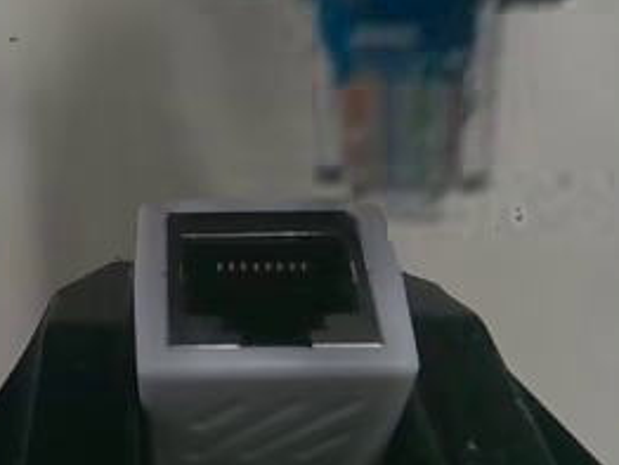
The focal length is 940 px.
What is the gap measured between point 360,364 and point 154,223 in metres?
0.021

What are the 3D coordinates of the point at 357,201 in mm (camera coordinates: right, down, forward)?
(4, -3, 80)

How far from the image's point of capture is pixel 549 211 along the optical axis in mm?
137

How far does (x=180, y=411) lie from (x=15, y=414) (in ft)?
0.041

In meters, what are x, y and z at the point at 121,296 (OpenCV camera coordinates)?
(-0.016, 0.006, 0.080)

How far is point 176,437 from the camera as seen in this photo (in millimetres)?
72

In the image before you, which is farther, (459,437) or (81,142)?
(81,142)

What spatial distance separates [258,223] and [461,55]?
22mm

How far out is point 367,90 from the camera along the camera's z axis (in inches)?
2.73

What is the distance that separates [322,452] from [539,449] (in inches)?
0.65

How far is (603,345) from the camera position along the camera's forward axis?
120mm

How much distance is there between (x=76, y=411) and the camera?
66 millimetres

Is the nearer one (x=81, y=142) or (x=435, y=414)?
(x=435, y=414)

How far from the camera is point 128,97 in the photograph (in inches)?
5.75

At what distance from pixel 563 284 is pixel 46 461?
8.2cm

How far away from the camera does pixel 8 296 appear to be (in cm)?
11.5

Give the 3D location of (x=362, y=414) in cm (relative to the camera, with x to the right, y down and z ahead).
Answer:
(0.4, 1.4, 7.3)

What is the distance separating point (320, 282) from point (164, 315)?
13 millimetres

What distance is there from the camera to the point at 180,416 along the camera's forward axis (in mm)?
70

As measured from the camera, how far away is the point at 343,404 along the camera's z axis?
0.072m

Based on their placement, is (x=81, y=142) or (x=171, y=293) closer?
(x=171, y=293)
